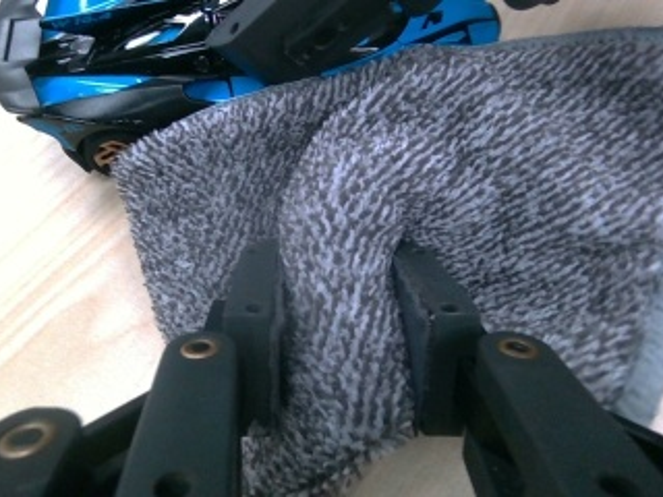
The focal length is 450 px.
**Question:** Would you say the spot at pixel <262, 276> lies more than 3 centimetres from where the camera is?
**Answer:** Yes

**Question:** please estimate depth for the spot at pixel <212, 98>
Answer in centimetres. A rough figure will do. Spell it out.
**Answer:** Twelve centimetres

**Question:** What's the depth of the spot at pixel <382, 264> in this frame (centimetres)? A rough figure will do. Spell it out.
**Answer:** Eight centimetres

**Question:** Distance from the spot at pixel <212, 98> to the grey cloth at <492, 177> (centimetres)? A rough figure will do. Spell it out.
**Answer:** Eight centimetres

**Question:** What's the spatial distance between the spot at pixel <170, 170> and the spot at pixel <36, 30> (centimetres)? A rough figure will do. Spell it out.
**Answer:** Seven centimetres

**Question:** From where this photo was taken, how far away is the grey cloth at <492, 177> (centimetres)? A rough figure will do. Spell it out.
**Answer:** Nine centimetres

**Question:** Which is nearest the camera out of the spot at pixel <36, 30> and the spot at pixel <170, 170>?
**Answer:** The spot at pixel <170, 170>

**Question:** Under 20 centimetres from the camera, the spot at pixel <469, 102>?
**Answer:** Yes

